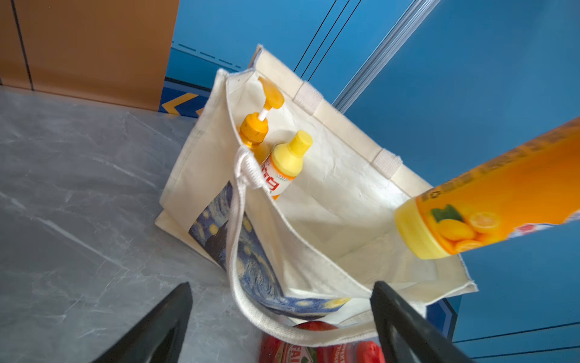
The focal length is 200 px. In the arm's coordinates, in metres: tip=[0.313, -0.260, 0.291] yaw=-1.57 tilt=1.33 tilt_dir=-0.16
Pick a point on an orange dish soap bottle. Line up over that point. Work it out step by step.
Orange dish soap bottle: pixel (281, 167)
Where the gripper would land: below the picture
Gap right in the picture ≈ 0.051 m
Gap up in the picture ≈ 0.200 m
Picture right, in the arm's axes = (cos(yaw), sin(yaw)) = (cos(-1.57), sin(-1.57)) = (0.001, -1.000)
Picture up, in the arm's axes = (-sin(yaw), cos(yaw)) = (1.000, 0.001)
Move = gap right * picture right + gap up * picture up = 0.051 * (0.001, -1.000) + 0.200 * (1.000, 0.001) = (0.200, -0.051) m
New position = tip + move = (0.313, -0.260) + (0.200, -0.051) = (0.513, -0.311) m
Length of the move = sqrt(0.200^2 + (-0.051)^2) = 0.206 m
Lined up already (within 0.02 m)? 0.206 >= 0.02, so no
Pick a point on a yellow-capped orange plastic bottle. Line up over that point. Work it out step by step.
Yellow-capped orange plastic bottle: pixel (514, 197)
Where the gripper would land: below the picture
Gap right in the picture ≈ 0.139 m
Gap up in the picture ≈ 0.060 m
Picture right, in the arm's axes = (cos(yaw), sin(yaw)) = (cos(-1.57), sin(-1.57)) = (0.001, -1.000)
Picture up, in the arm's axes = (-sin(yaw), cos(yaw)) = (1.000, 0.001)
Move = gap right * picture right + gap up * picture up = 0.139 * (0.001, -1.000) + 0.060 * (1.000, 0.001) = (0.060, -0.139) m
New position = tip + move = (0.313, -0.260) + (0.060, -0.139) = (0.373, -0.399) m
Length of the move = sqrt(0.060^2 + (-0.139)^2) = 0.151 m
Lined up already (within 0.02 m)? 0.151 >= 0.02, so no
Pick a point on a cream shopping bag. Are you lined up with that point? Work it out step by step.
Cream shopping bag: pixel (304, 250)
Where the gripper would land: below the picture
Gap right in the picture ≈ 0.036 m
Gap up in the picture ≈ 0.042 m
Picture right, in the arm's axes = (cos(yaw), sin(yaw)) = (cos(-1.57), sin(-1.57)) = (0.001, -1.000)
Picture up, in the arm's axes = (-sin(yaw), cos(yaw)) = (1.000, 0.001)
Move = gap right * picture right + gap up * picture up = 0.036 * (0.001, -1.000) + 0.042 * (1.000, 0.001) = (0.042, -0.036) m
New position = tip + move = (0.313, -0.260) + (0.042, -0.036) = (0.355, -0.296) m
Length of the move = sqrt(0.042^2 + (-0.036)^2) = 0.055 m
Lined up (within 0.02 m)? 0.055 >= 0.02, so no
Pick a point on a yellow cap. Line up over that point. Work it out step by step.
Yellow cap: pixel (301, 142)
Where the gripper would land: below the picture
Gap right in the picture ≈ 0.053 m
Gap up in the picture ≈ 0.203 m
Picture right, in the arm's axes = (cos(yaw), sin(yaw)) = (cos(-1.57), sin(-1.57)) = (0.001, -1.000)
Picture up, in the arm's axes = (-sin(yaw), cos(yaw)) = (1.000, 0.001)
Move = gap right * picture right + gap up * picture up = 0.053 * (0.001, -1.000) + 0.203 * (1.000, 0.001) = (0.203, -0.053) m
New position = tip + move = (0.313, -0.260) + (0.203, -0.053) = (0.516, -0.313) m
Length of the move = sqrt(0.203^2 + (-0.053)^2) = 0.210 m
Lined up already (within 0.02 m)? 0.210 >= 0.02, so no
